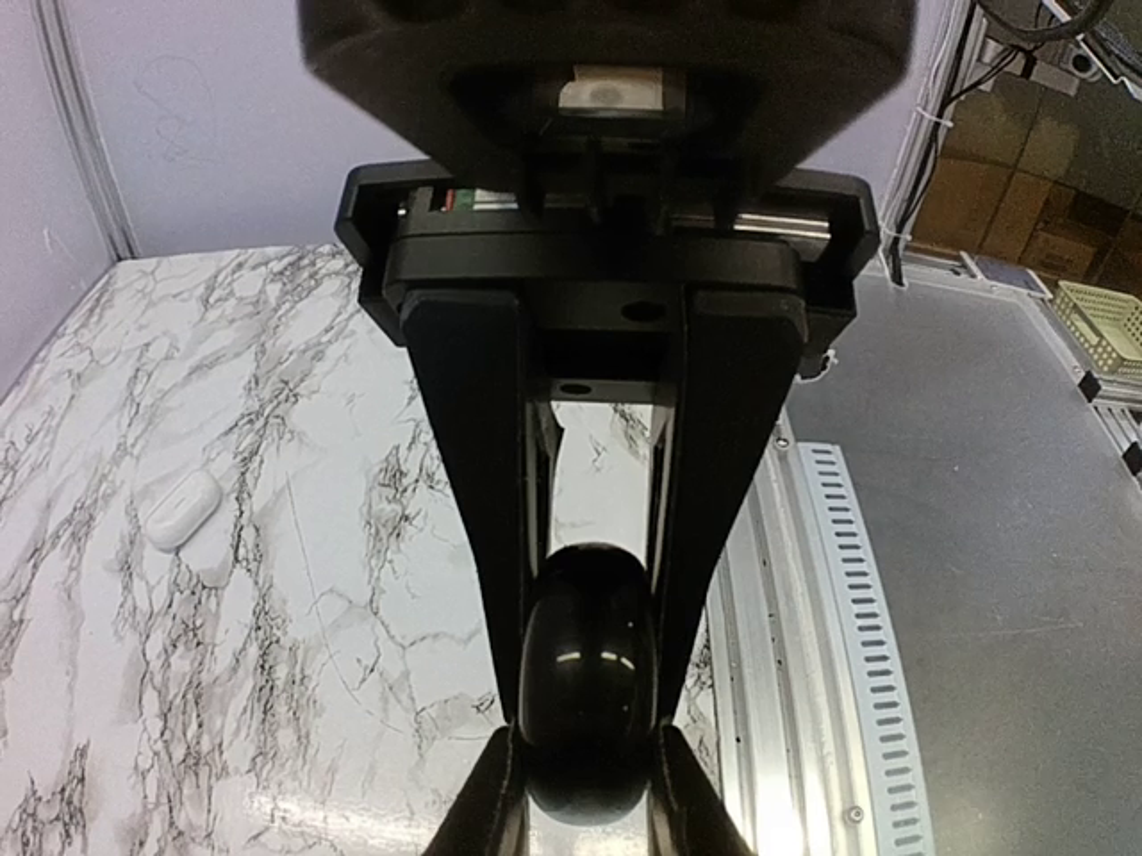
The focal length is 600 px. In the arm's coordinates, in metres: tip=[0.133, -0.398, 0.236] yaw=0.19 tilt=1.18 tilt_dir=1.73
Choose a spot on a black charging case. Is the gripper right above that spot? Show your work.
Black charging case: at (586, 669)
Where the gripper would land: (561, 847)
Error right in the image ≈ -0.001 m
Error up in the image ≈ 0.008 m
Image right, in the arm's axes = (cos(yaw), sin(yaw)) = (cos(0.19), sin(0.19)) = (0.982, 0.189)
Image up, in the arm's axes = (-sin(yaw), cos(yaw)) = (-0.189, 0.982)
Move = error right * image right + error up * image up = -0.001 * (0.982, 0.189) + 0.008 * (-0.189, 0.982) = (-0.002, 0.008) m
Goal = tip + move = (0.133, -0.398) + (-0.002, 0.008) = (0.131, -0.390) m
Length of the move = sqrt((-0.002)^2 + 0.008^2) = 0.008 m
Lined up (within 0.02 m)? 0.008 < 0.02, so yes
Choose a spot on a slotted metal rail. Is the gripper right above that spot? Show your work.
Slotted metal rail: at (839, 607)
Where the gripper would land: (561, 847)
Error right in the image ≈ 0.178 m
Error up in the image ≈ 0.139 m
Image right, in the arm's axes = (cos(yaw), sin(yaw)) = (cos(0.19), sin(0.19)) = (0.982, 0.189)
Image up, in the arm's axes = (-sin(yaw), cos(yaw)) = (-0.189, 0.982)
Move = error right * image right + error up * image up = 0.178 * (0.982, 0.189) + 0.139 * (-0.189, 0.982) = (0.149, 0.170) m
Goal = tip + move = (0.133, -0.398) + (0.149, 0.170) = (0.282, -0.228) m
Length of the move = sqrt(0.149^2 + 0.170^2) = 0.226 m
Lined up (within 0.02 m)? 0.226 >= 0.02, so no
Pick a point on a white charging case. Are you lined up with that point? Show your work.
White charging case: at (186, 507)
Where the gripper would land: (561, 847)
Error right in the image ≈ -0.266 m
Error up in the image ≈ 0.187 m
Image right, in the arm's axes = (cos(yaw), sin(yaw)) = (cos(0.19), sin(0.19)) = (0.982, 0.189)
Image up, in the arm's axes = (-sin(yaw), cos(yaw)) = (-0.189, 0.982)
Move = error right * image right + error up * image up = -0.266 * (0.982, 0.189) + 0.187 * (-0.189, 0.982) = (-0.297, 0.133) m
Goal = tip + move = (0.133, -0.398) + (-0.297, 0.133) = (-0.164, -0.265) m
Length of the move = sqrt((-0.297)^2 + 0.133^2) = 0.325 m
Lined up (within 0.02 m)? 0.325 >= 0.02, so no
